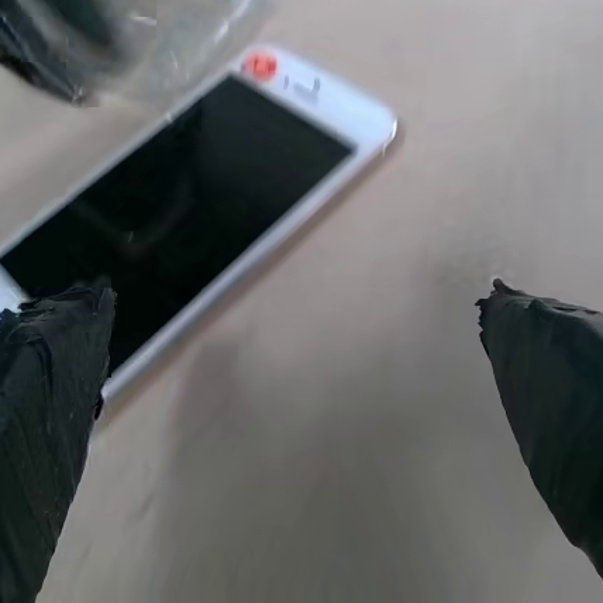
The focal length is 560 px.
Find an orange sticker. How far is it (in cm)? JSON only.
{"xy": [261, 66], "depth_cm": 17.0}
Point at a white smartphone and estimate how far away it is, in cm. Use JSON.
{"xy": [269, 103], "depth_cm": 16.2}
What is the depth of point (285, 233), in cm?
13.8
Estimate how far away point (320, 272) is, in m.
0.132
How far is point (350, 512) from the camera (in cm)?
9.9
